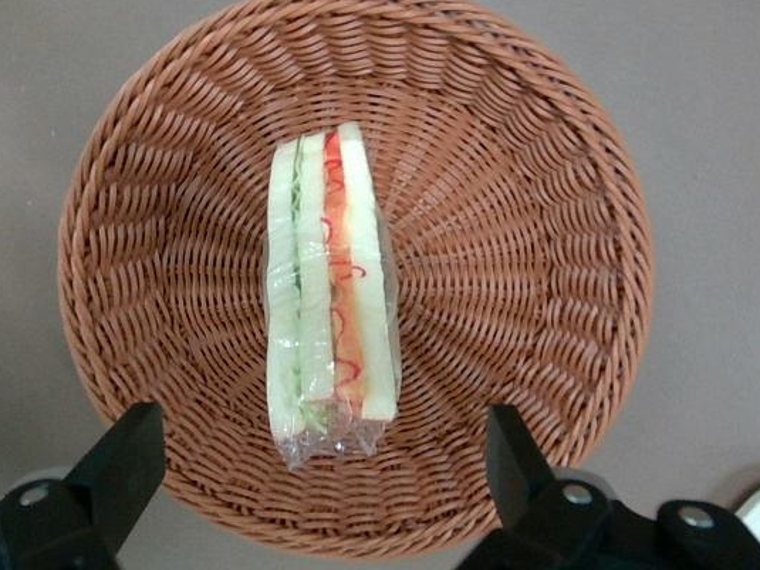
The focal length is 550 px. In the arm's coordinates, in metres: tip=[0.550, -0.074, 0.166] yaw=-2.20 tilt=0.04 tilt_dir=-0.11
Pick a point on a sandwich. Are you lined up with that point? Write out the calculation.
Sandwich: at (331, 300)
Spot straight below the gripper: (339, 360)
Offset right in the image ~ -0.004 m
Offset up in the image ~ 0.019 m
Image right, in the arm's axes = (cos(yaw), sin(yaw)) = (cos(-2.20), sin(-2.20)) = (-0.589, -0.808)
Image up, in the arm's axes = (-sin(yaw), cos(yaw)) = (0.808, -0.589)
Move = offset right * image right + offset up * image up = -0.004 * (-0.589, -0.808) + 0.019 * (0.808, -0.589) = (0.018, -0.008) m
Goal = tip + move = (0.550, -0.074) + (0.018, -0.008) = (0.568, -0.082) m
Distance to move = sqrt(0.018**2 + (-0.008)**2) = 0.01970 m
Lined up (within 0.02 m)? 0.01970 < 0.02, so yes
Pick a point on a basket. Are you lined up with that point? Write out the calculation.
Basket: at (168, 229)
Spot straight below the gripper: (339, 360)
Offset right in the image ~ -0.104 m
Offset up in the image ~ 0.038 m
Image right, in the arm's axes = (cos(yaw), sin(yaw)) = (cos(-2.20), sin(-2.20)) = (-0.589, -0.808)
Image up, in the arm's axes = (-sin(yaw), cos(yaw)) = (0.808, -0.589)
Move = offset right * image right + offset up * image up = -0.104 * (-0.589, -0.808) + 0.038 * (0.808, -0.589) = (0.092, 0.062) m
Goal = tip + move = (0.550, -0.074) + (0.092, 0.062) = (0.642, -0.012) m
Distance to move = sqrt(0.092**2 + 0.062**2) = 0.111 m
Lined up (within 0.02 m)? 0.111 >= 0.02, so no
